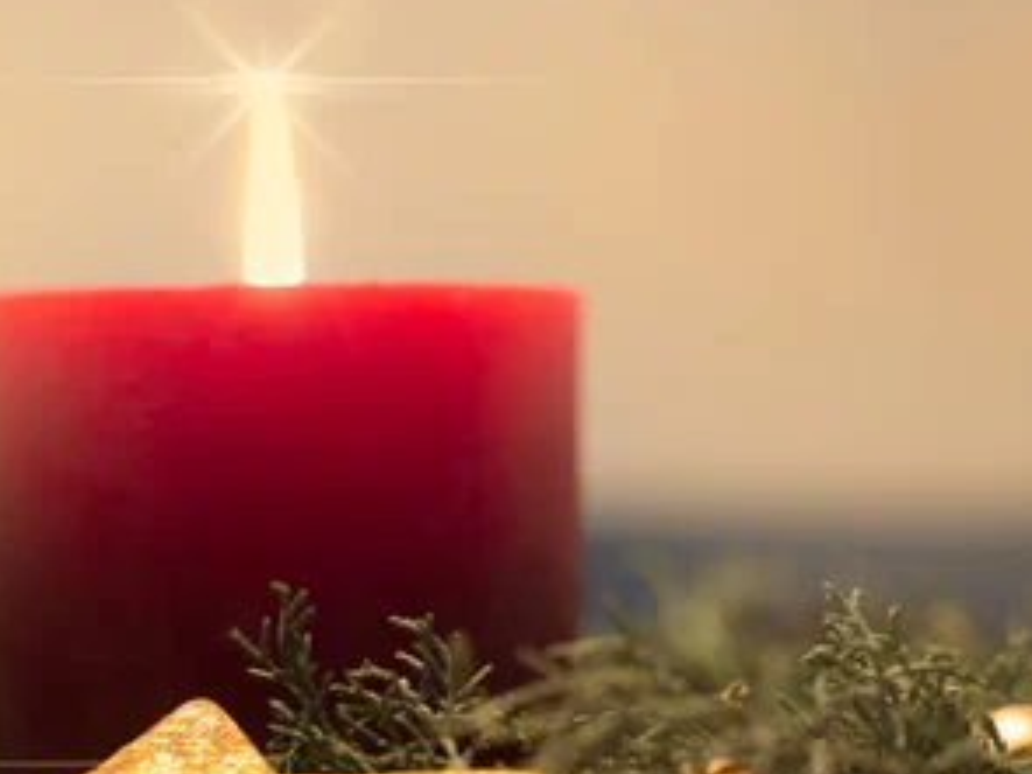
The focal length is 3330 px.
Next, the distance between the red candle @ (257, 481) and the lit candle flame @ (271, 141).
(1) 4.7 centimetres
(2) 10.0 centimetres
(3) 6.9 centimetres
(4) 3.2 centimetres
(1) 4.7 centimetres
